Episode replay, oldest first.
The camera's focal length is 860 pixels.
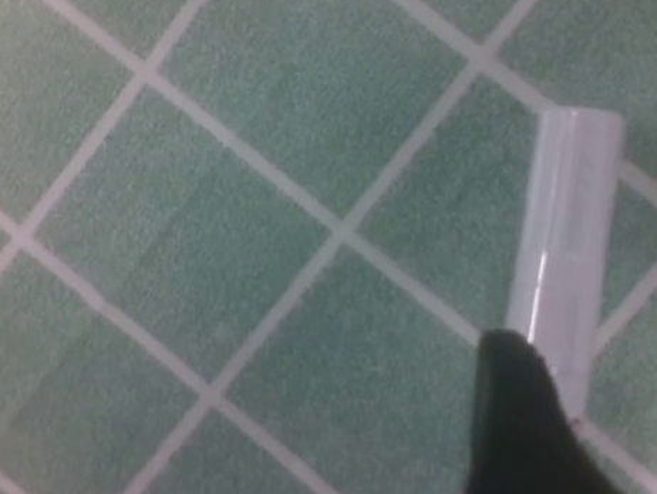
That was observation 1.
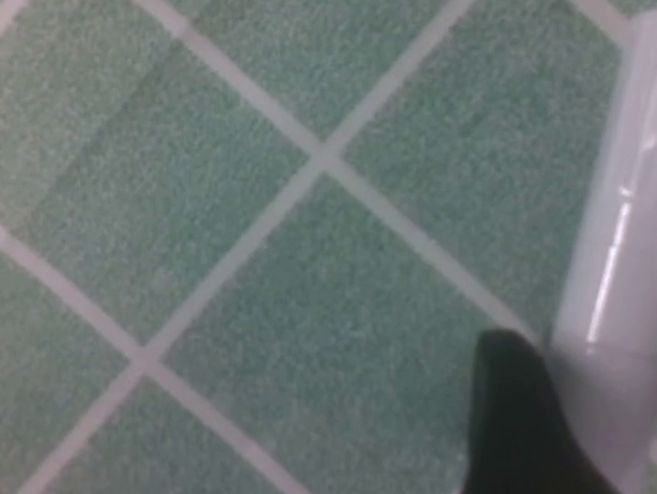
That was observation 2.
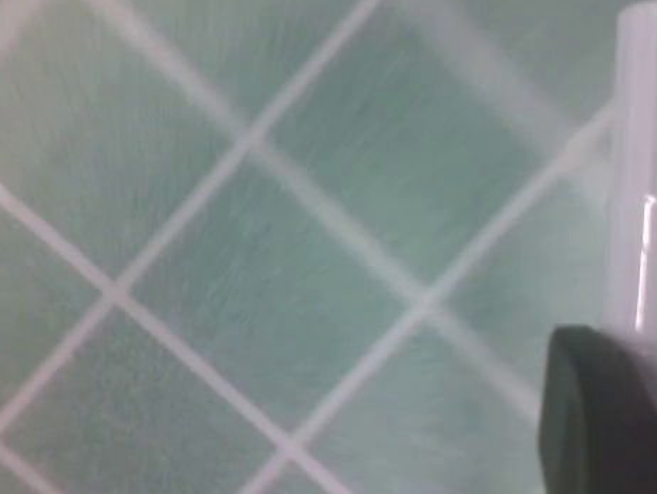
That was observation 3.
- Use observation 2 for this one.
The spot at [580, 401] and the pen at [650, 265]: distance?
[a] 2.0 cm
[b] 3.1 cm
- a
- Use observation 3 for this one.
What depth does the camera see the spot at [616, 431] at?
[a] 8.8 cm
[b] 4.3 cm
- a
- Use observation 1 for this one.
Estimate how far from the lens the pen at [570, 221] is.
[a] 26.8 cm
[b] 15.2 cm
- b
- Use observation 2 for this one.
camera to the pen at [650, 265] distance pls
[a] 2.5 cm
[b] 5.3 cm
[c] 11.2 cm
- c
